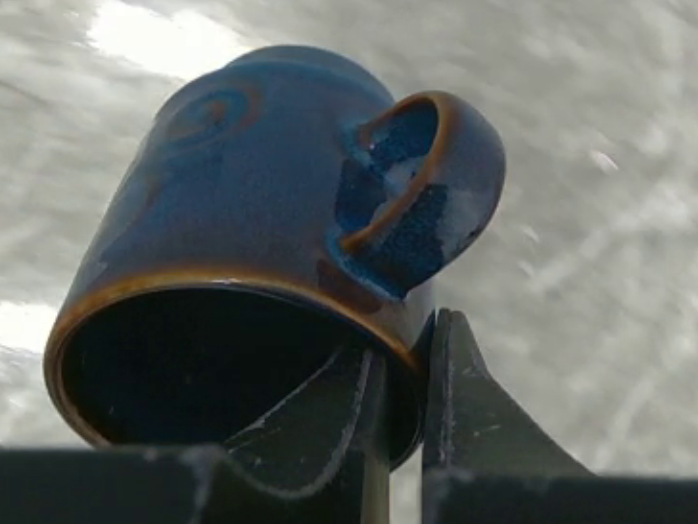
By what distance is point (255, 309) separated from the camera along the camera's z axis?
157mm

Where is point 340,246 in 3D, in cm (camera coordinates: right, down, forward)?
(-0.1, -0.2, 12.0)

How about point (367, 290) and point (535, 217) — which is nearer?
point (367, 290)

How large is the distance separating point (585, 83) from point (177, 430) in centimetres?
24.3

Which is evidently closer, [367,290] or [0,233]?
[367,290]

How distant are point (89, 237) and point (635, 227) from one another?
0.772ft

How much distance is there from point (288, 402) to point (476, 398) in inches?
0.94

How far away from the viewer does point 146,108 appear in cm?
30.3

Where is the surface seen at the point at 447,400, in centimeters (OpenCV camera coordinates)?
(1.3, 1.8, 9.5)

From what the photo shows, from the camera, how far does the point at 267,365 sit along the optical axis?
0.16m

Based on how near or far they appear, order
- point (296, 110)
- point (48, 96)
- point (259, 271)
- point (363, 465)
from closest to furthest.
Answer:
1. point (363, 465)
2. point (259, 271)
3. point (296, 110)
4. point (48, 96)

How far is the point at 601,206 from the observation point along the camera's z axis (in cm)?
33.1

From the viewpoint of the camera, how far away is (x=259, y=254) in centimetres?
11.5

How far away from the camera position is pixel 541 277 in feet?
1.10

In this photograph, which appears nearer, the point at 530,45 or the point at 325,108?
the point at 325,108

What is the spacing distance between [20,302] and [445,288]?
0.562 ft

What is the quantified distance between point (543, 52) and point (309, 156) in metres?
0.22

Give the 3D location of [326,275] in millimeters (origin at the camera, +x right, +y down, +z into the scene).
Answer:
(-3, 2, 116)

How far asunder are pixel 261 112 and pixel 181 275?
0.04 metres

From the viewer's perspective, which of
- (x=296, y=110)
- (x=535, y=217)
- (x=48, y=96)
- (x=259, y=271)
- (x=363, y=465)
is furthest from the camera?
(x=535, y=217)

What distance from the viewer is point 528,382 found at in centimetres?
34.4

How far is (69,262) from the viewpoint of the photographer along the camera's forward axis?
31.2 cm

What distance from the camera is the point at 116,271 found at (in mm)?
119
